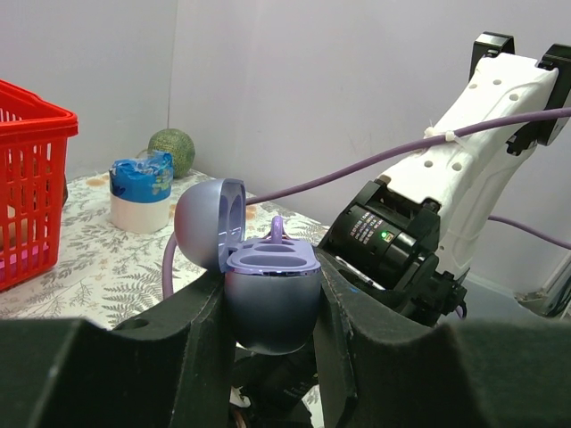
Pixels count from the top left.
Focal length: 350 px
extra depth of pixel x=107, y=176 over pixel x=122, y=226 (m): 0.19
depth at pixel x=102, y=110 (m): 0.82
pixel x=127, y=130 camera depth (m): 0.91
